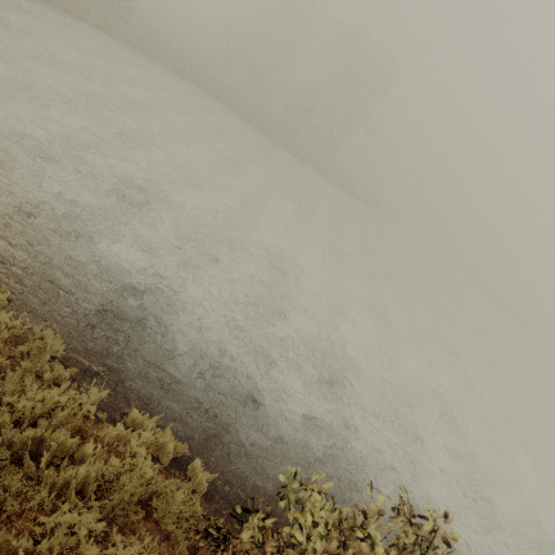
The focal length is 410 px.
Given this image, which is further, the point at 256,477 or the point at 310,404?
the point at 310,404

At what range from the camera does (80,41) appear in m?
23.7

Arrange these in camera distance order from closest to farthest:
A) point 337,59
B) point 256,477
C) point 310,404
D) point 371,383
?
point 256,477 → point 310,404 → point 371,383 → point 337,59

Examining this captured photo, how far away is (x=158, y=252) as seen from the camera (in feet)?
33.4

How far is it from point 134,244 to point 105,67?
17.2 meters

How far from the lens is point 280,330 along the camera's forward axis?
1064 cm

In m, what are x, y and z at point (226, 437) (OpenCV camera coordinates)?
(-0.79, 2.55, 6.39)

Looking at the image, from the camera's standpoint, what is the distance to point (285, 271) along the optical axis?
48.1 feet

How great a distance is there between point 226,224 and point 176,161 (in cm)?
425

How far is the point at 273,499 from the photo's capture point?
19.2ft

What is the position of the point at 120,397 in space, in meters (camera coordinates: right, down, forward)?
(-2.21, 1.72, 5.86)

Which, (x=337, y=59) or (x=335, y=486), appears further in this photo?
(x=337, y=59)

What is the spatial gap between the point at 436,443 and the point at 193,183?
12.4 meters

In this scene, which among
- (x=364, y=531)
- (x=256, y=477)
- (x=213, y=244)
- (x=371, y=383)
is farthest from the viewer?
(x=213, y=244)

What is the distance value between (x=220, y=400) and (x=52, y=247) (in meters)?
4.15

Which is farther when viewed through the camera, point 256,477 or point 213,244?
point 213,244

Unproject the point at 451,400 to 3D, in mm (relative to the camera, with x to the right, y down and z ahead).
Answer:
(6462, 4561, 14450)

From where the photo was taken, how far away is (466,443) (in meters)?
12.0

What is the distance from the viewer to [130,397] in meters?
5.97
